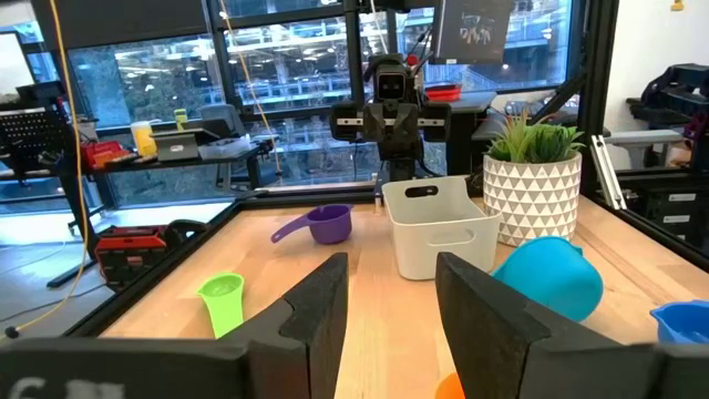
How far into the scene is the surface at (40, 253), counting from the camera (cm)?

Approx. 321 cm

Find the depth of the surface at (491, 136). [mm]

Approx. 1047 mm

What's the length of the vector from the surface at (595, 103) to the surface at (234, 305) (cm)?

Approx. 70 cm

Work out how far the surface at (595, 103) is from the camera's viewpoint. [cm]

Approx. 66 cm

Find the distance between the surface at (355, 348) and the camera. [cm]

Approx. 35 cm

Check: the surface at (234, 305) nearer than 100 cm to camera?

Yes

